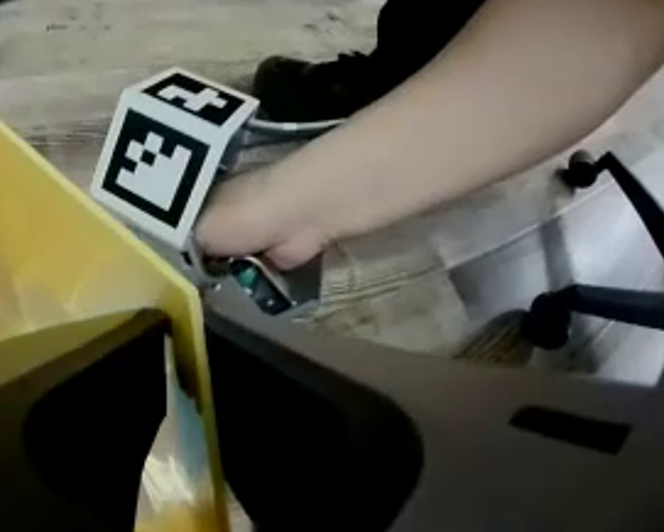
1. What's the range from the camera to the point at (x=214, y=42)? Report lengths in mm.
513 mm
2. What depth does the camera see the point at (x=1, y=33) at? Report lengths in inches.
13.1 in
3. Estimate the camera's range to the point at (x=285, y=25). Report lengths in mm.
605 mm
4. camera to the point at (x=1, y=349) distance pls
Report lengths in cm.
6.0 cm
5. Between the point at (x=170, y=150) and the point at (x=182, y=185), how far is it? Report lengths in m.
0.019 m
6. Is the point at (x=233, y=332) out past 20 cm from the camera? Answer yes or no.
no
